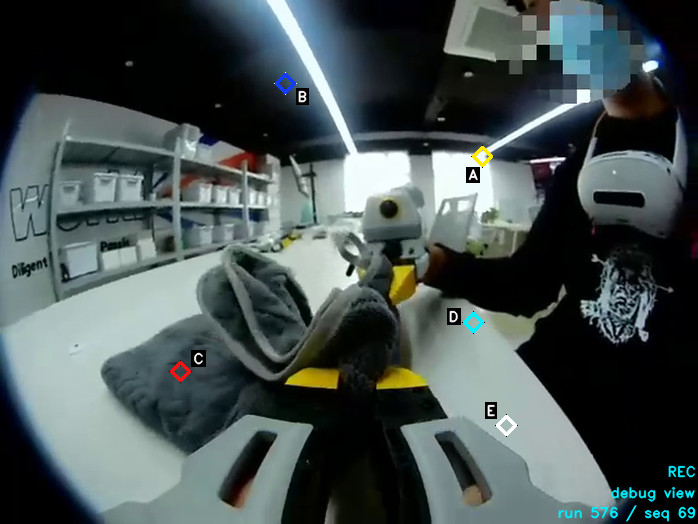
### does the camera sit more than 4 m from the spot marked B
No.

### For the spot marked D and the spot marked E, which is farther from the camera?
spot marked D

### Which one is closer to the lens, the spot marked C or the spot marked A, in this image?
spot marked C

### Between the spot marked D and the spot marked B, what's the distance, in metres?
3.37

